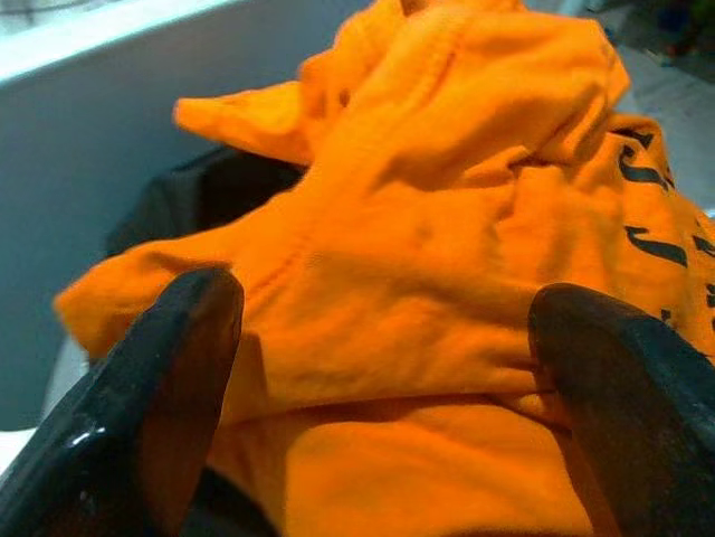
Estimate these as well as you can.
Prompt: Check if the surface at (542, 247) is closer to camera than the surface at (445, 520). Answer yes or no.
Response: no

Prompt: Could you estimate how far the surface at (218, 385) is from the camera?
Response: 8.9 cm

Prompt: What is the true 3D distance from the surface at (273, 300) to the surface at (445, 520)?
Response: 5.8 cm

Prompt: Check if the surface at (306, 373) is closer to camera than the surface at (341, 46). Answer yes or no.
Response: yes

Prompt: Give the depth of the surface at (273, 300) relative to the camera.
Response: 10.6 cm

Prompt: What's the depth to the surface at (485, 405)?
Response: 10.0 cm

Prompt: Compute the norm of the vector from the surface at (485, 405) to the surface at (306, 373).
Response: 4.0 cm

